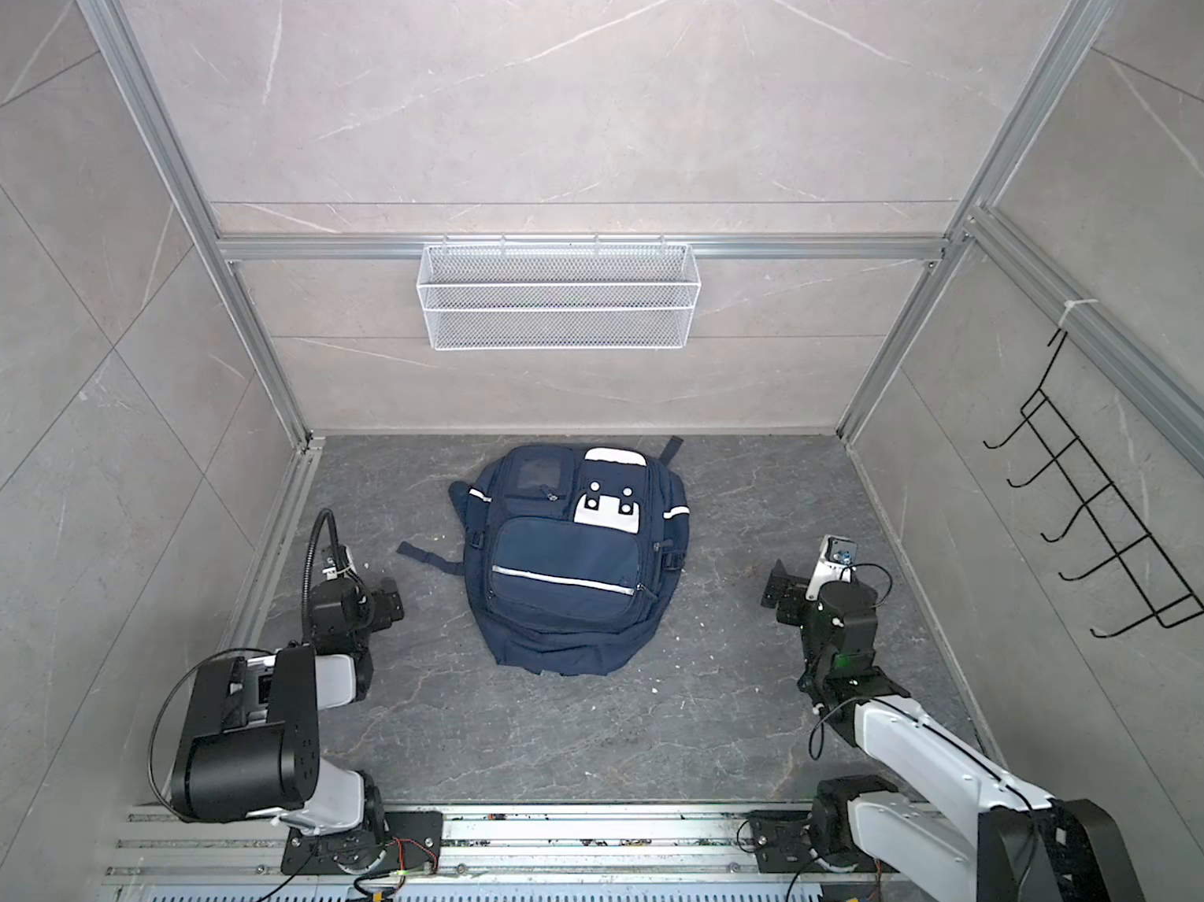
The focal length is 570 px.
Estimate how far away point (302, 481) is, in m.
1.185
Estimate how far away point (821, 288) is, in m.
1.017
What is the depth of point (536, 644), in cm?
87.3
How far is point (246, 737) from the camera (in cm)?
46.0
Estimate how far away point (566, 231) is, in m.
0.929
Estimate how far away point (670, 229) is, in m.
0.925
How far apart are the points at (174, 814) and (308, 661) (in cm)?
13.6
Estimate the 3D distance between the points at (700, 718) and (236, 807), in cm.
63.6
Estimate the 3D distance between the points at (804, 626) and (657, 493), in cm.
36.1
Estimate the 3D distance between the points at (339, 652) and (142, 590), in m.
0.309
